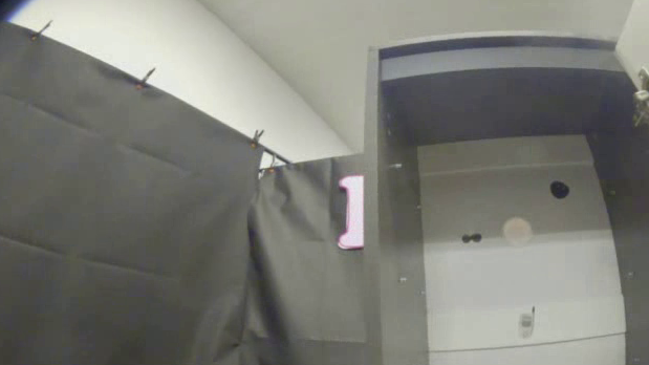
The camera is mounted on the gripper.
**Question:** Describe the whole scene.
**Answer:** A dark sheet is clipped up along the left side, with a pink-edged, pale shape partly visible near the middle. On the right is a grey open-fronted frame or cabinet, with a pale surface inside holding a few small items, including dark objects, a pale round one and a small device that looks like a phone. A plain, light-coloured wall or ceiling is above.

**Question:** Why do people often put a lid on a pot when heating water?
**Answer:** The lid traps heat, so the water boils sooner.

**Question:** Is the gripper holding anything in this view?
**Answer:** Nothing that can be seen

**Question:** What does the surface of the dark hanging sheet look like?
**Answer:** Smooth with creases and folds

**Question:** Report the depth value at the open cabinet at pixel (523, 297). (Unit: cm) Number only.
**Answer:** 46.1

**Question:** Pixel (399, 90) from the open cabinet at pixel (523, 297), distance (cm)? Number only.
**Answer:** 43.7

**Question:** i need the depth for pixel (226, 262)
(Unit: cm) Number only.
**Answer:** 111.4

